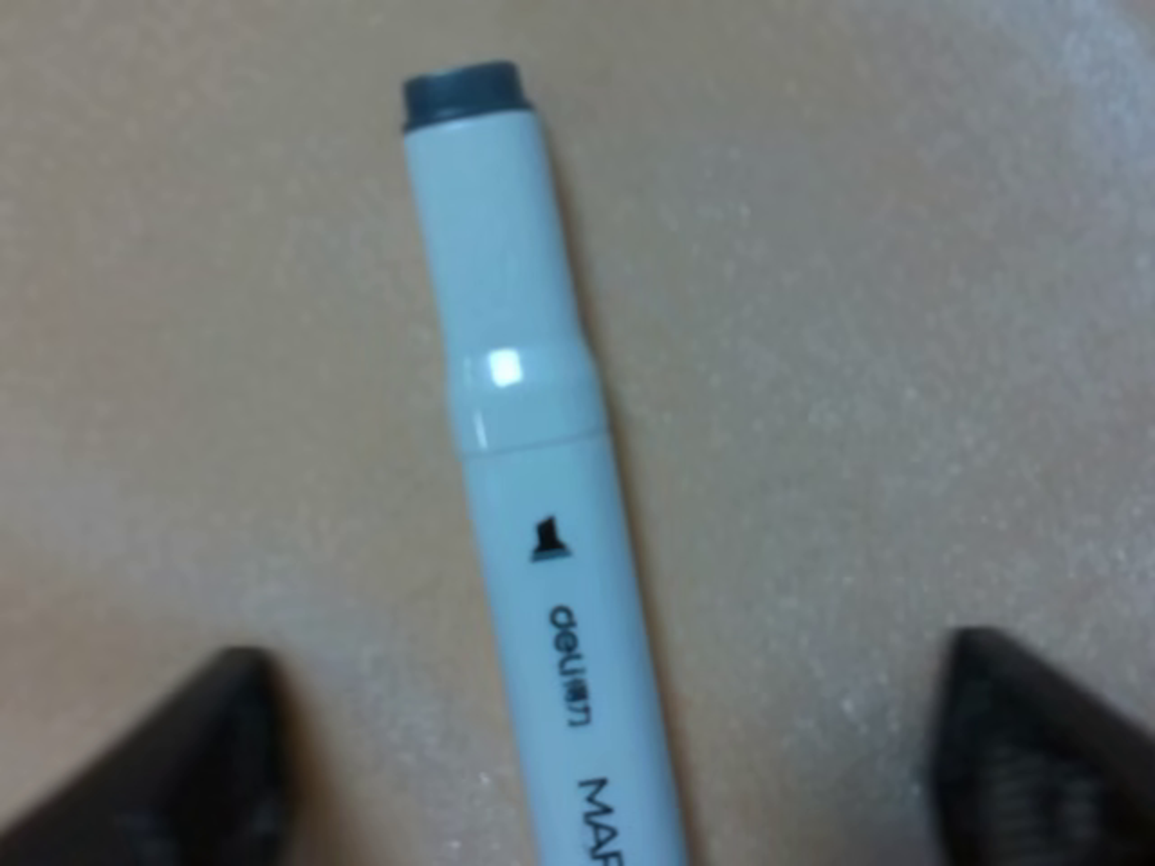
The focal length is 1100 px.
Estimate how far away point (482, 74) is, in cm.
10.4
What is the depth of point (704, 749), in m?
0.12
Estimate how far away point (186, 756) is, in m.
0.10
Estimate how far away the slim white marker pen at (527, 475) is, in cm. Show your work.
Physical size ≈ 1.4 cm
Opposite edges: (468, 487), (613, 458)
Size in the image = sqrt((613 - 468)^2 + (487 - 458)^2) = 148 px
Depth = focal length * physical size / size in the image = 1100 * 1.4 / 148 = 10.4 cm
